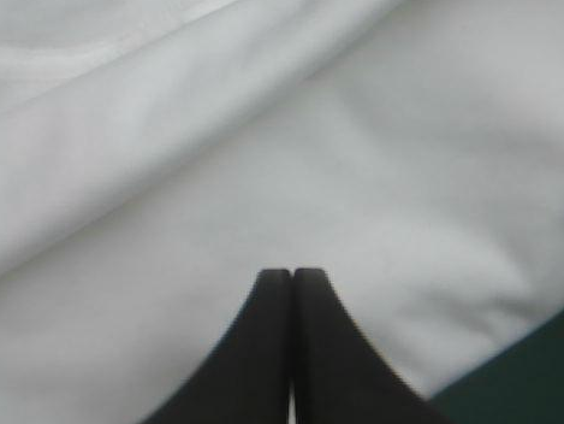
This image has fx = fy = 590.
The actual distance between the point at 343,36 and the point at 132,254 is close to 0.098 metres.
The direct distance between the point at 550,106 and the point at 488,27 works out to 0.035 metres.
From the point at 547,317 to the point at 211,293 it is 0.109 metres.
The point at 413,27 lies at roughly 0.200 metres from the camera.
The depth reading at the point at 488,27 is 0.204 metres.
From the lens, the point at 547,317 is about 0.198 metres away.
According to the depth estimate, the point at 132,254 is 0.181 metres from the camera.
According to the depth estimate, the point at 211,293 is 0.183 metres from the camera.
